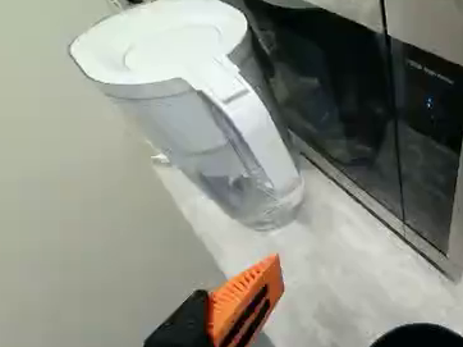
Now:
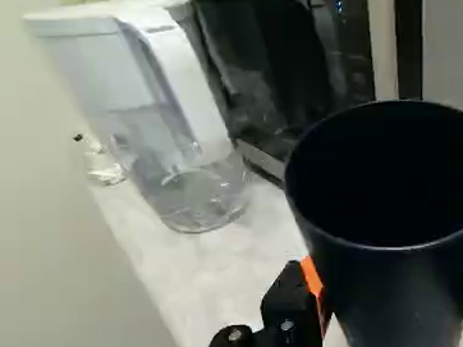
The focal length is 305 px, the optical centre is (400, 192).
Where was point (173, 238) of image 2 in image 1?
[245, 234]
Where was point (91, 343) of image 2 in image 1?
[170, 281]
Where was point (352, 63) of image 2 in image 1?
[435, 149]
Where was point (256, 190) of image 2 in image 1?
[311, 181]
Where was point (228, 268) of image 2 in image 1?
[299, 269]
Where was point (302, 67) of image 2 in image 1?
[374, 121]
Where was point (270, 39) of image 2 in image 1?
[338, 82]
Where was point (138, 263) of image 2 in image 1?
[221, 258]
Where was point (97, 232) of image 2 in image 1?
[162, 195]
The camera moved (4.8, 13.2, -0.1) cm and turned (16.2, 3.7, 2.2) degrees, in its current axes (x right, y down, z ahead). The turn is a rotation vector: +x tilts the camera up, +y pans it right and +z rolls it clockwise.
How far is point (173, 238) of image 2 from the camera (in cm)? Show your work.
Match in image 1: (245, 234)
Lens distortion: small
With the camera's turn undone = (245, 234) rotated by (-16.2, -3.7, -2.2) degrees = (207, 339)
Parallax in y = 339 - 238 = 101 px
Pixels from centre = 339 - 192 = 147 px
Depth = (focal length * move down - pixels from centre * move ahead) / parallax = (305 * 13.2 - 147 * (-0.1)) / 101 = (4026 - (-14.7)) / 101 = 4040.7 / 101 = 40.0 cm
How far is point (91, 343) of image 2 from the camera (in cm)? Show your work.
Match in image 1: (170, 281)
Lens distortion: too large to triangulate
Depth: about 67.0 cm
